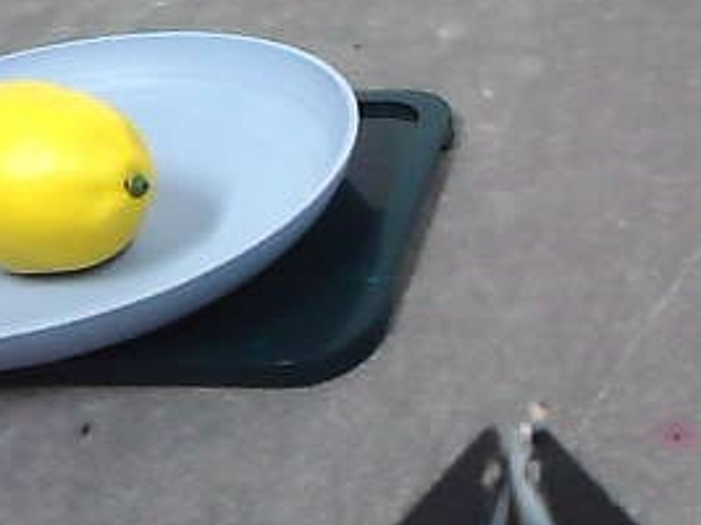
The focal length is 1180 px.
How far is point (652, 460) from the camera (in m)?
0.294
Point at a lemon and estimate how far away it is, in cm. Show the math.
Position in the image: (30, 174)
Edges: (28, 82), (28, 271)
Size in the image = 271 − 82 = 189 px
Physical size ≈ 5.6 cm
Depth = focal length × physical size / size in the image = 1180 × 5.6 / 189 = 35.0 cm
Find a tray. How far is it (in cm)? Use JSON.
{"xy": [311, 318], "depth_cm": 34.4}
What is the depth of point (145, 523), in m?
0.292
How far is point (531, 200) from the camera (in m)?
0.399
